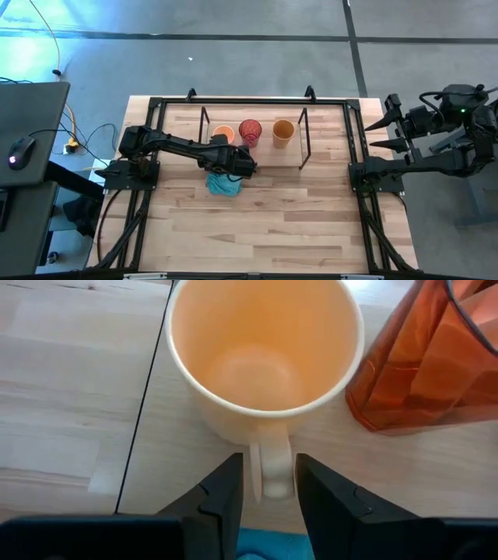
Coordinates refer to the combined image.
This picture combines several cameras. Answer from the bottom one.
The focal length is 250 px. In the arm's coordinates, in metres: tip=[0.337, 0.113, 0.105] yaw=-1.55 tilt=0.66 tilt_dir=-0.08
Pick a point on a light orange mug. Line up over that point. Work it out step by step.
Light orange mug: at (264, 366)
Spot straight below the gripper: (274, 465)
Offset right in the image ≈ 0.003 m
Offset up in the image ≈ 0.073 m
Image right, in the arm's axes = (cos(yaw), sin(yaw)) = (cos(-1.55), sin(-1.55)) = (0.021, -1.000)
Image up, in the arm's axes = (-sin(yaw), cos(yaw)) = (1.000, 0.021)
Move = offset right × image right + offset up × image up = 0.003 × (0.021, -1.000) + 0.073 × (1.000, 0.021) = (0.073, -0.001) m
Goal = tip + move = (0.337, 0.113) + (0.073, -0.001) = (0.410, 0.112) m
Length of the move = √(0.073² + (-0.001)²) = 0.073 m
Lined up to begin with (within 0.02 m)? 0.073 ≥ 0.02, so no
